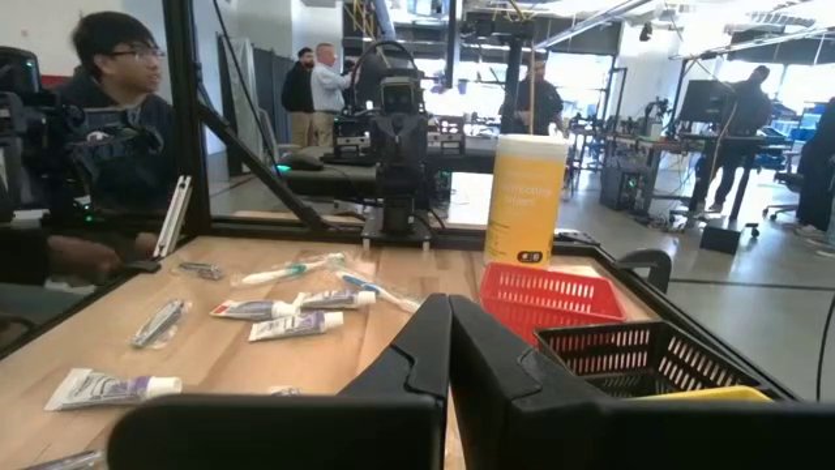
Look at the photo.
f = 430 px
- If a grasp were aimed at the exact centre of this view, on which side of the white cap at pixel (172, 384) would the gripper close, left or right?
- Right.
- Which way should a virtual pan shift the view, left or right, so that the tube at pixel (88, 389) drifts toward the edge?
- Right.
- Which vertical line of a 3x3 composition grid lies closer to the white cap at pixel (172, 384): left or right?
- Left.
